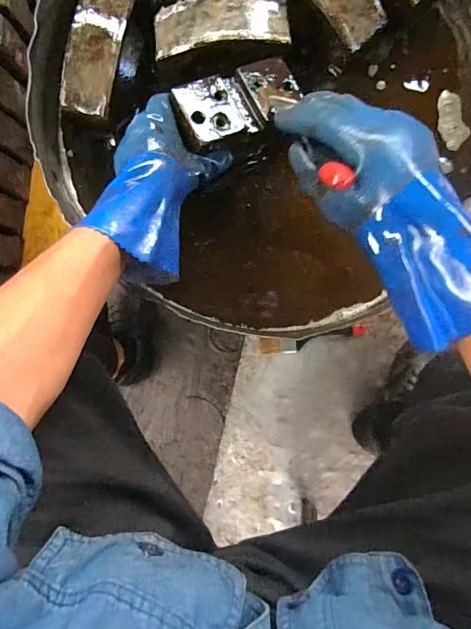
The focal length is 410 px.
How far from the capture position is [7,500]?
0.733ft

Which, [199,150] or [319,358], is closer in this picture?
[199,150]

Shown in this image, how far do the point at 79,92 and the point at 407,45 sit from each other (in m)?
0.413

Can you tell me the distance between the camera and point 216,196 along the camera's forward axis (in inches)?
22.36

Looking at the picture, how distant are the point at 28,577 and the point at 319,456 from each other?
27.68 inches

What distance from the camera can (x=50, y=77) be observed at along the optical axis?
489 millimetres

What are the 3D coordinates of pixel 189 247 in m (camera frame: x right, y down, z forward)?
(-0.068, -0.099, 0.593)

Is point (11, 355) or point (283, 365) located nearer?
point (11, 355)

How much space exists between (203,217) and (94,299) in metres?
0.281

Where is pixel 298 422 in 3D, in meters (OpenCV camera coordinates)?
(0.125, 0.217, 0.847)

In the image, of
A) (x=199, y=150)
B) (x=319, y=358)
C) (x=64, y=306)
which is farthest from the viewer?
(x=319, y=358)

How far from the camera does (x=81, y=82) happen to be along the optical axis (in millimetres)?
453

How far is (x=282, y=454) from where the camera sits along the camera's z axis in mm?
850

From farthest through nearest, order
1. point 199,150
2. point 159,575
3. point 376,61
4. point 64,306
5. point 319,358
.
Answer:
1. point 319,358
2. point 376,61
3. point 199,150
4. point 64,306
5. point 159,575

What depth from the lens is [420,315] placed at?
0.303 metres

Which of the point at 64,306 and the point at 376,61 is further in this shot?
the point at 376,61

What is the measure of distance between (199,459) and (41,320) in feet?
2.108

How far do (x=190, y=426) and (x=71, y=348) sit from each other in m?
0.582

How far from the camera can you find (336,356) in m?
0.835

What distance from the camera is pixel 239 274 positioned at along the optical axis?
616 millimetres

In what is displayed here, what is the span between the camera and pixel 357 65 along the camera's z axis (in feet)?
1.678

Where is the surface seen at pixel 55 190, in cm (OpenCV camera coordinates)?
(-22.0, -15.2, 47.9)

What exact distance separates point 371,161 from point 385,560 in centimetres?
34.2
